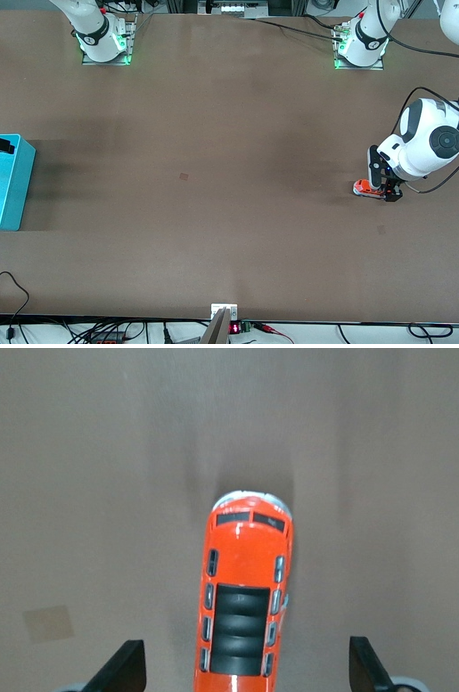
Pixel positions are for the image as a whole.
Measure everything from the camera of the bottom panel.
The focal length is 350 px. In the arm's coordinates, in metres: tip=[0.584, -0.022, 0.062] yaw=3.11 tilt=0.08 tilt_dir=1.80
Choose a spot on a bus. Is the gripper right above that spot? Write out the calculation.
Bus: pixel (243, 609)
Where the gripper would land: (250, 636)
Offset right in the picture ≈ -0.002 m
Offset up in the picture ≈ 0.014 m
Picture right, in the arm's axes = (cos(yaw), sin(yaw)) = (cos(3.11), sin(3.11)) = (-1.000, 0.032)
Picture up, in the arm's axes = (-sin(yaw), cos(yaw)) = (-0.032, -1.000)
Move = offset right · picture right + offset up · picture up = -0.002 · (-1.000, 0.032) + 0.014 · (-0.032, -1.000) = (0.002, -0.014) m
New position = tip + move = (0.584, -0.022) + (0.002, -0.014) = (0.586, -0.036) m
Distance to move = √(0.002² + (-0.014)²) = 0.014 m
Lined up (within 0.02 m)? 0.014 < 0.02, so yes
